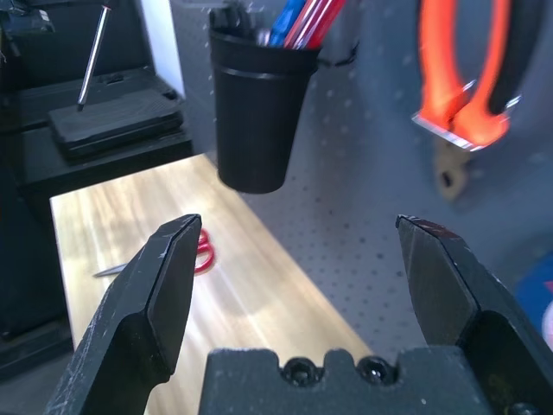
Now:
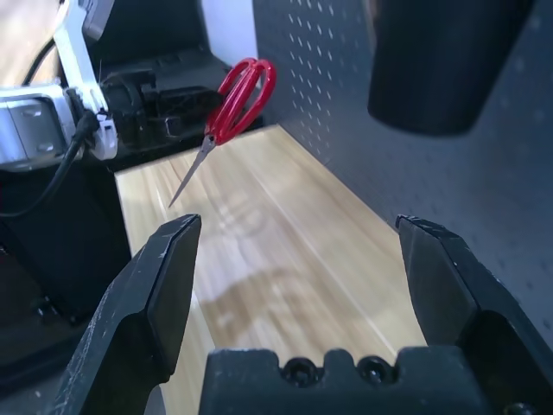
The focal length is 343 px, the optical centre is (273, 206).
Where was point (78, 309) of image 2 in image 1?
[13, 324]
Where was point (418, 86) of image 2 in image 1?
[242, 165]
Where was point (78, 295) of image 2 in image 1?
[13, 310]
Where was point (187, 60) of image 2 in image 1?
[130, 81]
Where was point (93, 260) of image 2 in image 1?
[31, 275]
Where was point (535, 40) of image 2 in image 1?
[333, 129]
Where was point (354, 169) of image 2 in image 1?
[256, 197]
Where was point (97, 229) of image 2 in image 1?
[35, 245]
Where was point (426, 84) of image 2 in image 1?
[246, 165]
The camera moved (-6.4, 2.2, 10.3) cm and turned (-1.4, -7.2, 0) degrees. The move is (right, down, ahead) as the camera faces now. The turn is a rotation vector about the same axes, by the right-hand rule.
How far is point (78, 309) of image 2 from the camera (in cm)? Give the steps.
In image 1: (13, 324)
Lens distortion: small
Without the rotation = (13, 324) rotated by (1.4, 7.2, 0) degrees = (77, 306)
Disparity in y = 306 − 309 = -3 px, too small to triangulate
Depth ≈ 95.2 cm
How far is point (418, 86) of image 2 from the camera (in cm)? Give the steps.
In image 1: (242, 165)
Lens distortion: small
Without the rotation = (242, 165) rotated by (1.4, 7.2, 0) degrees = (285, 157)
Disparity in x = 285 − 418 = -133 px
Pixels from centre = 285 − 273 = 12 px
Depth = (focal length × move right − pixels from centre × move ahead) / disparity = (343 × (-6.4) − 12 × 10.3) / (-133) = (-2195.2 − 123.6) / (-133) = -2318.8 / (-133) = 17.4 cm
